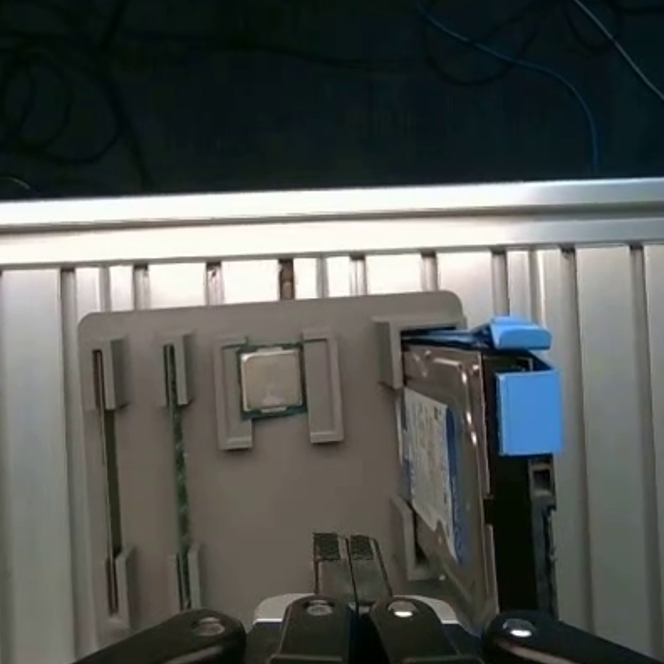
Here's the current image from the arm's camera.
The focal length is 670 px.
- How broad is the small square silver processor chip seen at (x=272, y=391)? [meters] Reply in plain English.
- The width of the small square silver processor chip seen at (x=272, y=391) is 0.031m.
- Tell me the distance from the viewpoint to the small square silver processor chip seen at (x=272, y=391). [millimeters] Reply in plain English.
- The small square silver processor chip seen at (x=272, y=391) appears at a camera distance of 347mm.
